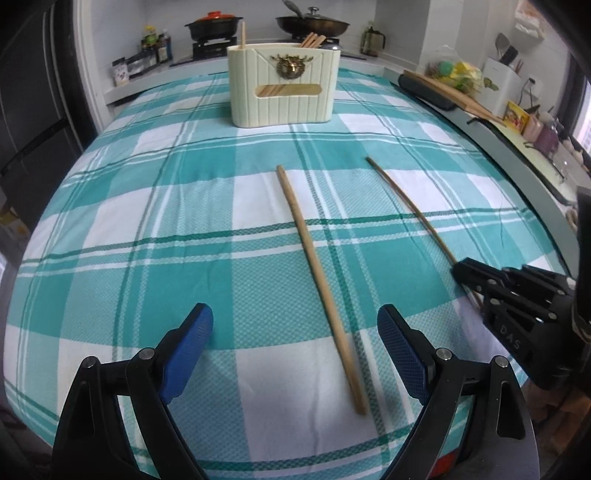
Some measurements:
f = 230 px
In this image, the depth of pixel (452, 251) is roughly 18.6 cm.
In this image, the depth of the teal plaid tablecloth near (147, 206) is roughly 20.1 cm.
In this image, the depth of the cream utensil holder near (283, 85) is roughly 26.0 cm.
